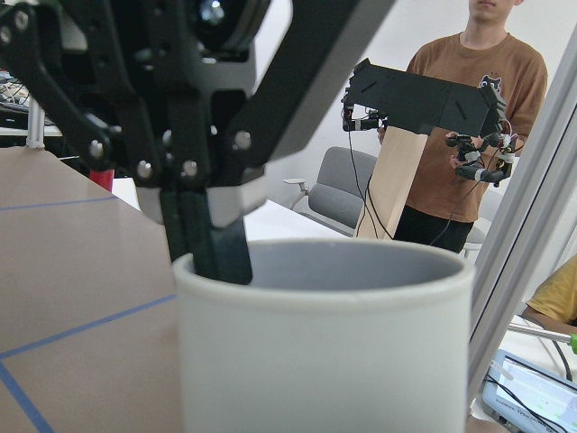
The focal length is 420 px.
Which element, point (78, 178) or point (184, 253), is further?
point (78, 178)

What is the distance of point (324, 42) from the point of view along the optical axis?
0.093 meters

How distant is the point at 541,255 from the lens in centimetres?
46.3

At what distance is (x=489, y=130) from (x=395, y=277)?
1.083m

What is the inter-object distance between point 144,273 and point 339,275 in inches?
23.94

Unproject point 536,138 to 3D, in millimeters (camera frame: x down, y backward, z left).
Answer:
(-83, -451, -268)

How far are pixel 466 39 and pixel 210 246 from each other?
1748 mm

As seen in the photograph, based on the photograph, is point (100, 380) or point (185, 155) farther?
point (100, 380)

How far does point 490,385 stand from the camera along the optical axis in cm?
76.5

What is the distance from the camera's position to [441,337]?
0.327 feet

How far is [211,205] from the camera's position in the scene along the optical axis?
12.6 centimetres

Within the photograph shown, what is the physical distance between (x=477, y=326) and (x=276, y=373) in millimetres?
485

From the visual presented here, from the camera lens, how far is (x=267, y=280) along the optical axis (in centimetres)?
16.4

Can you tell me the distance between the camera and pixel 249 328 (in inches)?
4.04

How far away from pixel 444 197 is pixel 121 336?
1304 mm

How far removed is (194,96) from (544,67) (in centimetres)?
168.8

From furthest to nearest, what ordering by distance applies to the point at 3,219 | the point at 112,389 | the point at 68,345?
the point at 3,219, the point at 68,345, the point at 112,389

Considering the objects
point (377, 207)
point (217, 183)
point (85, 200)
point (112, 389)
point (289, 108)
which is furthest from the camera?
point (377, 207)

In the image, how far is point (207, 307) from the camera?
0.108 m

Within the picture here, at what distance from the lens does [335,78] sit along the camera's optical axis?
10.5 cm

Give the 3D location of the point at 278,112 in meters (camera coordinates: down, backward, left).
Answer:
(-0.026, -0.104, 0.003)

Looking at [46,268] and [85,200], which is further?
[85,200]

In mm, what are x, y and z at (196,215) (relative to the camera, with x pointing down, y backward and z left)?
(0, -127, 28)
